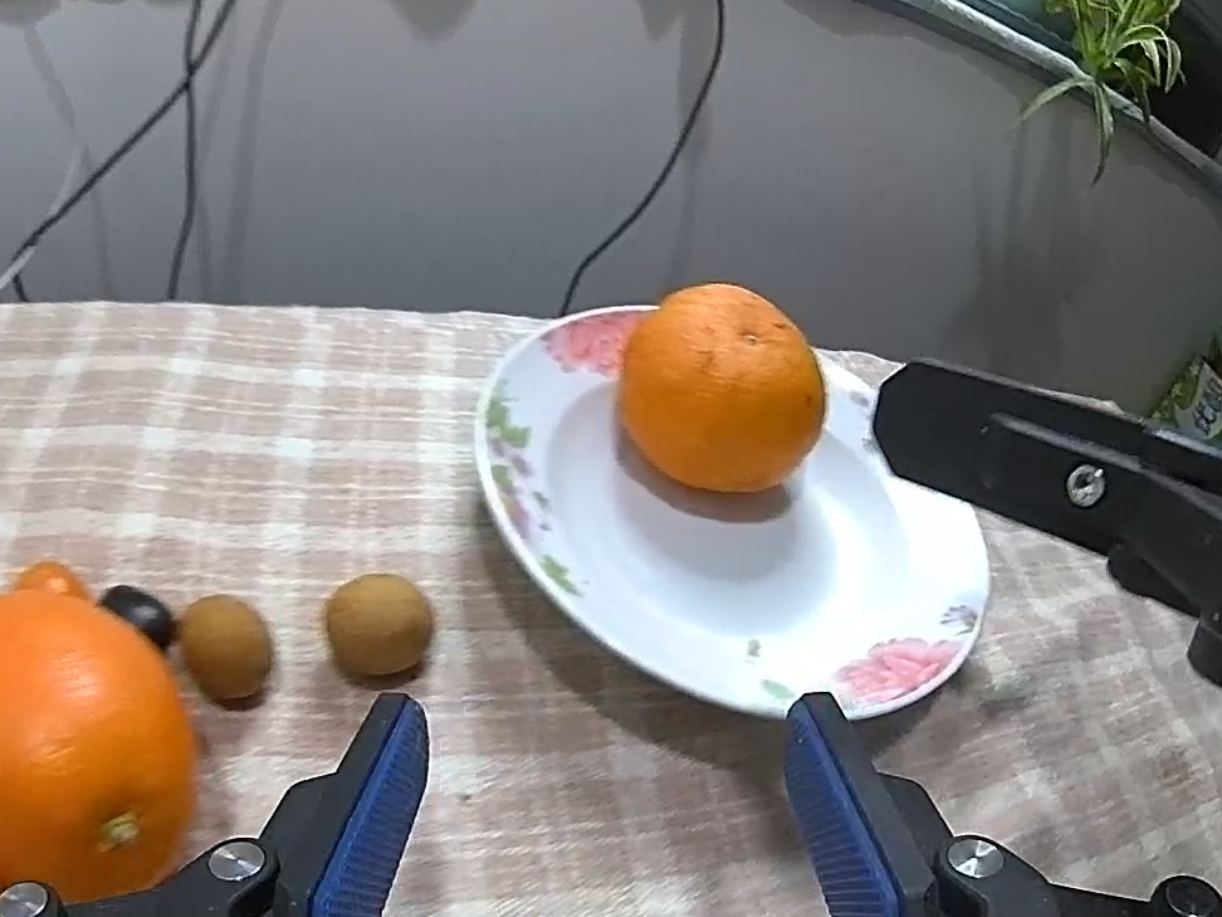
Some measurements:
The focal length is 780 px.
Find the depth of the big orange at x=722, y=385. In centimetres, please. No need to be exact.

23 cm or so.

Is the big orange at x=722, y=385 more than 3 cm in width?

yes

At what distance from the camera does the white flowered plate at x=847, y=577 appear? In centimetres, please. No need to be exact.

Looks like 26 cm.

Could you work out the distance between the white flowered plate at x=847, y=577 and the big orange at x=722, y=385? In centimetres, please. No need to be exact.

Looks like 8 cm.

